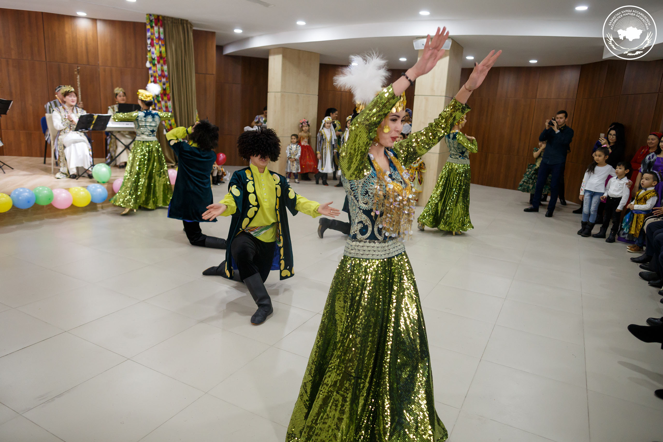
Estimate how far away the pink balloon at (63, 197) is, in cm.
559.0
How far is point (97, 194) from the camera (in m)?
6.012
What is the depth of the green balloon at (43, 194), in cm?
544.5
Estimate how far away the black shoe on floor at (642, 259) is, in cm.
511.3
